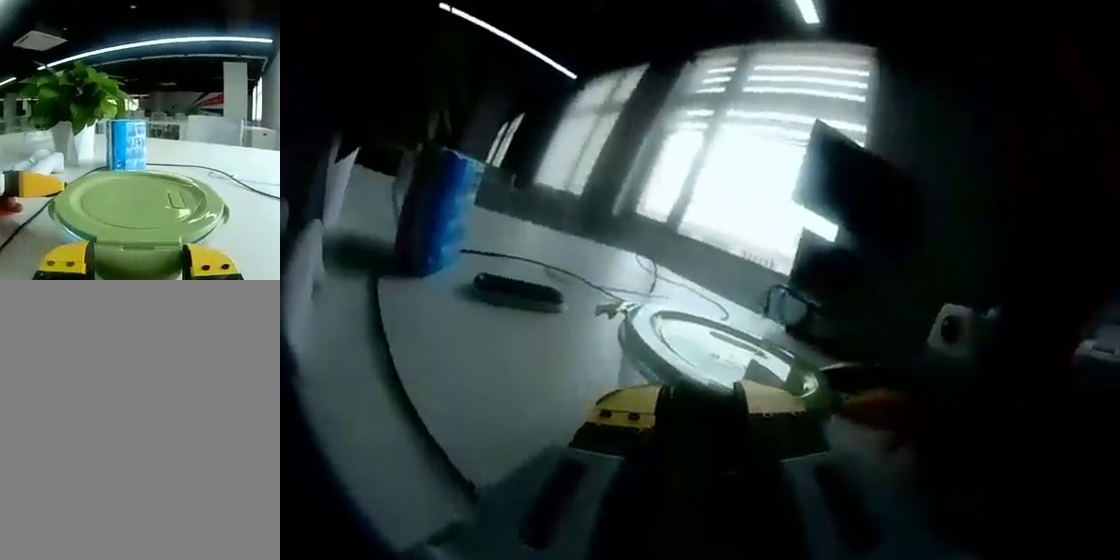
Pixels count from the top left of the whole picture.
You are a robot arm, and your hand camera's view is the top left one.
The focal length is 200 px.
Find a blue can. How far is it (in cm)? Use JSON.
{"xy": [127, 145], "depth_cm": 50.6}
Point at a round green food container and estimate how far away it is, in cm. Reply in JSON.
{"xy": [139, 230], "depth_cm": 12.7}
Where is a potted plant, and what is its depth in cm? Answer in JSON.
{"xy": [75, 103], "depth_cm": 53.7}
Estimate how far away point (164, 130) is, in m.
4.394
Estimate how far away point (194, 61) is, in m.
4.728
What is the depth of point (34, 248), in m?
0.195
